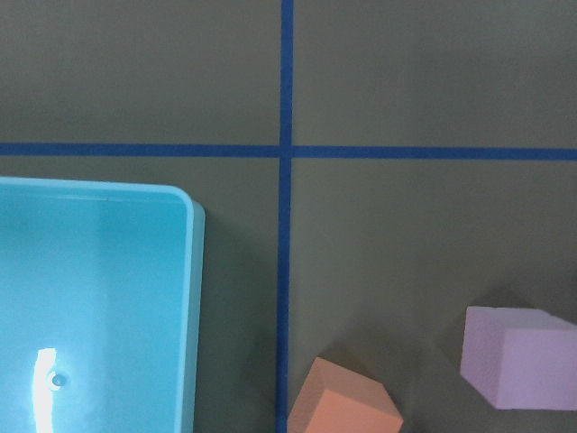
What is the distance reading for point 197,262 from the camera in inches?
11.93

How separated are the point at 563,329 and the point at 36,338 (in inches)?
16.19

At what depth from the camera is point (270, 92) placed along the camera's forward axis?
1.131 ft

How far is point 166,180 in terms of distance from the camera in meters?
0.346

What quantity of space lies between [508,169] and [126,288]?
336 mm

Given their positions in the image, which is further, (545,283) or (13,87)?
(545,283)

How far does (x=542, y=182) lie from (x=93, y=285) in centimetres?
38.7

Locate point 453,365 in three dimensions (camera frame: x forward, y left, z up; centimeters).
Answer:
(36.3, -14.3, -12.8)

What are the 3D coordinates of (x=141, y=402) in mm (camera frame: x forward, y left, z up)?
(349, 123, -154)

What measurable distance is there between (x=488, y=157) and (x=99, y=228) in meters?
0.329

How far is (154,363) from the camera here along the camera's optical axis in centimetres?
34.8

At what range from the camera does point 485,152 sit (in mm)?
354

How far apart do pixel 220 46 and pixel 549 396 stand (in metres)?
0.367

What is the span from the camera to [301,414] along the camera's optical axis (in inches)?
12.77

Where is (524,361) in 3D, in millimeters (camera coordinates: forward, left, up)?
(303, -171, -104)

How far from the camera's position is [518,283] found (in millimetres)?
360

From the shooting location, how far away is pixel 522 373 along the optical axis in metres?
0.303

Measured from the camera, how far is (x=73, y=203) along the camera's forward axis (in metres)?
0.341

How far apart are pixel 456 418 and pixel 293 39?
0.353 metres
